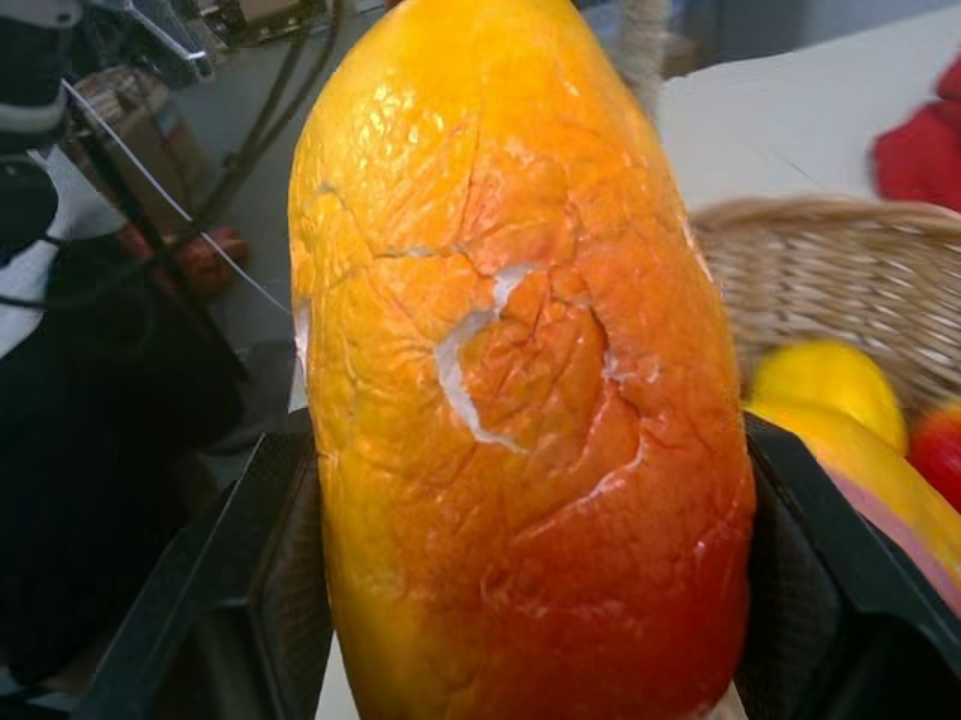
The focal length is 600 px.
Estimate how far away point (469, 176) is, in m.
0.06
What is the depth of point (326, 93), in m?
0.07
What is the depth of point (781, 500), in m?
0.07
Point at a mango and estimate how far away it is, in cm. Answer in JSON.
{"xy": [517, 390], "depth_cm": 5.8}
